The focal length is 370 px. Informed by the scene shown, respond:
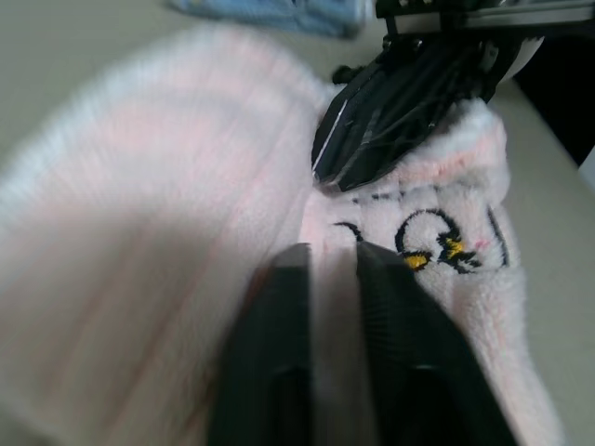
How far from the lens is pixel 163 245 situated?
2.99 inches

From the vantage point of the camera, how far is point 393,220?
0.127m

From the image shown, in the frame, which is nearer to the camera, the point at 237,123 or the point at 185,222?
the point at 185,222

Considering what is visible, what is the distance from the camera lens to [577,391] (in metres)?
0.098

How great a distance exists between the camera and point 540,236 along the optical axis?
153 millimetres

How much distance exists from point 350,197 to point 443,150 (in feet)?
0.135

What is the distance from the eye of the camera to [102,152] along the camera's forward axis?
3.43 inches

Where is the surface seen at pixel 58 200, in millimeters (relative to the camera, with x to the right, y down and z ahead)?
(-51, -5, 76)

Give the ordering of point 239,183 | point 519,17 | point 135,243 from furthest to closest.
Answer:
point 519,17, point 239,183, point 135,243

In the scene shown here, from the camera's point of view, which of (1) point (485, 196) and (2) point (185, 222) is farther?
(1) point (485, 196)

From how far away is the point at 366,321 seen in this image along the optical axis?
2.80 inches

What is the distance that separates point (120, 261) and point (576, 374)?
0.404ft

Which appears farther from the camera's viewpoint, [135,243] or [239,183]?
[239,183]

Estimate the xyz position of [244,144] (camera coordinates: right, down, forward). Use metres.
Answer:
(-0.016, -0.024, 0.108)

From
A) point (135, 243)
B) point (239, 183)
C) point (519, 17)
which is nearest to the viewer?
point (135, 243)

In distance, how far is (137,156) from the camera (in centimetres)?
8.8

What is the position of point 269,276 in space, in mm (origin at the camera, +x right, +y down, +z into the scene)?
(-6, 11, 76)

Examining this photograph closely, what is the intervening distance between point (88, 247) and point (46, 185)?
19 mm

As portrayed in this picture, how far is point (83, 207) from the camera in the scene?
76 mm

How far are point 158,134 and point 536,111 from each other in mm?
252

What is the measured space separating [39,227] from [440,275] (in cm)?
10.4

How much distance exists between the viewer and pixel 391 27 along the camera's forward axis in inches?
5.53
